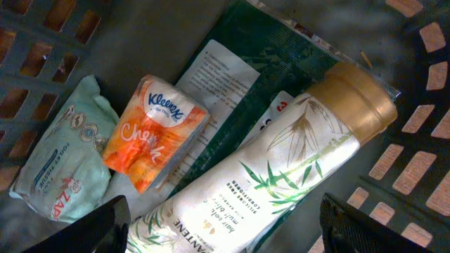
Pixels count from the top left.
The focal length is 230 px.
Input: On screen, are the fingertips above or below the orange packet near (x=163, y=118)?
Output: Below
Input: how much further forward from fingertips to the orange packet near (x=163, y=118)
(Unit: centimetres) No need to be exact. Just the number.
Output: 7
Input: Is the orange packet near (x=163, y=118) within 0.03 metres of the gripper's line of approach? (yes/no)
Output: No
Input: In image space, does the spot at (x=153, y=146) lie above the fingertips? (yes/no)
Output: Yes
